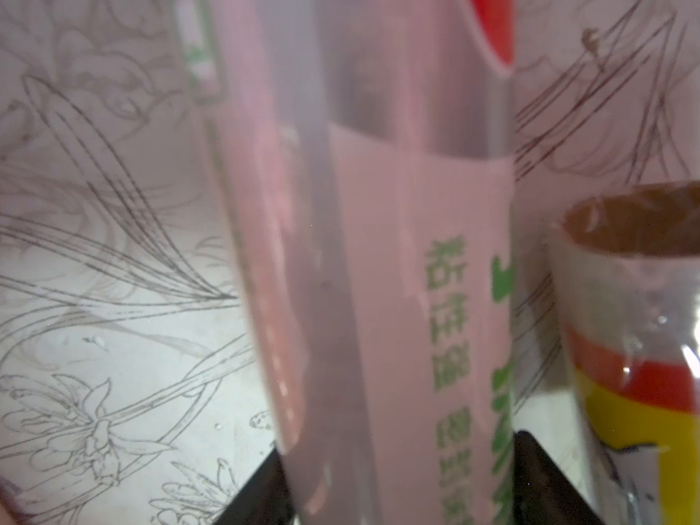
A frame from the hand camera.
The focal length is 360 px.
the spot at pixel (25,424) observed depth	5.2 inches
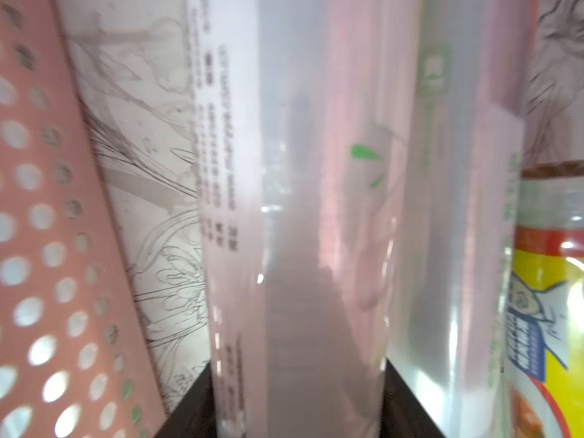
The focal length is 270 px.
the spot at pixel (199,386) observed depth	3.1 inches
